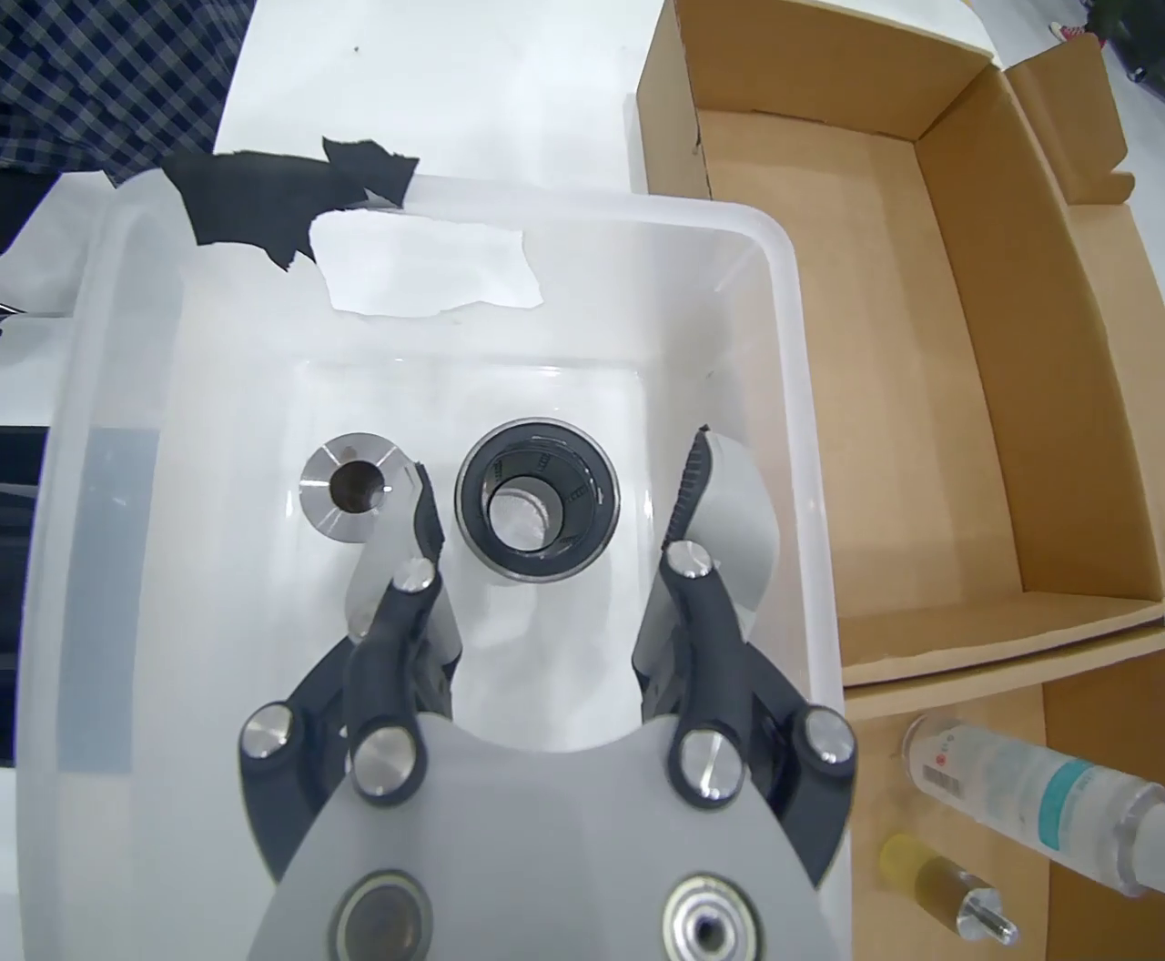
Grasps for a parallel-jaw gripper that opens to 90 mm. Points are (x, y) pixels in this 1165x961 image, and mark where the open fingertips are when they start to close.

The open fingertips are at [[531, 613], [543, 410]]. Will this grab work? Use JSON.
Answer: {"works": true}

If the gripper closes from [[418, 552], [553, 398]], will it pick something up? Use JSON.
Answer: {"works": true}

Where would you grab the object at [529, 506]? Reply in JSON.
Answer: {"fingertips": [[450, 448], [613, 565]]}

